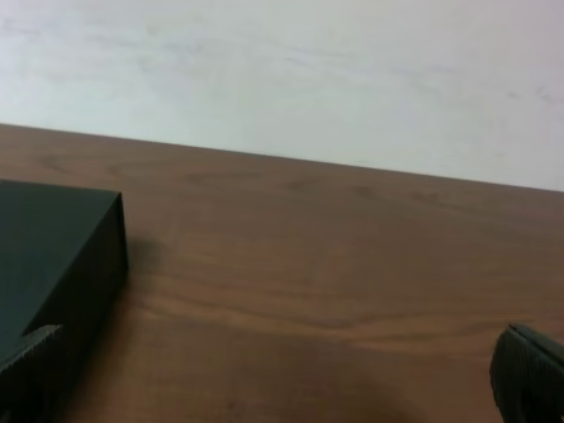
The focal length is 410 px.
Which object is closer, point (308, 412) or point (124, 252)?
point (308, 412)

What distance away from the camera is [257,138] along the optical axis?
0.59 m

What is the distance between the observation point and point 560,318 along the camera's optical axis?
0.38m

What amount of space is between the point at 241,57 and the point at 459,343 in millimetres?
412

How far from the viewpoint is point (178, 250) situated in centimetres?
39.8

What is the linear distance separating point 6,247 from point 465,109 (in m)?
0.54

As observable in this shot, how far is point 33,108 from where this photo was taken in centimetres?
57.9

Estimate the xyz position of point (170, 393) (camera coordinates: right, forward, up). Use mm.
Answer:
(-74, 267, -120)

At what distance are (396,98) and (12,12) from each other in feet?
1.70

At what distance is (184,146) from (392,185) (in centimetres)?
30.5

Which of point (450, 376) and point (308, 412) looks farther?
point (450, 376)

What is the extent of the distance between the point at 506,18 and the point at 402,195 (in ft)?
0.80

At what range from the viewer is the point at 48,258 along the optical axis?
242mm

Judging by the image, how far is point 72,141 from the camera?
0.58 meters

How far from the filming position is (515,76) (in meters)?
0.54

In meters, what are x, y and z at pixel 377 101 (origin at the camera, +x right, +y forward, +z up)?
(0.126, 0.554, 0.146)

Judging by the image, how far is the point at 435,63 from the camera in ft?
1.74

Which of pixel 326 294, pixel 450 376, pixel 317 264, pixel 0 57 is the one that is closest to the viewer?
pixel 450 376

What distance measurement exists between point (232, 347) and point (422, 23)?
438 millimetres

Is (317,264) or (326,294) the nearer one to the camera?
(326,294)

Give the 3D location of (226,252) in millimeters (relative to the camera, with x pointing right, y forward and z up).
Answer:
(-55, 403, -40)

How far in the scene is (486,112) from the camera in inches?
22.03

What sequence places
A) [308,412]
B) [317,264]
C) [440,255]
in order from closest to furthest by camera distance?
[308,412] < [317,264] < [440,255]
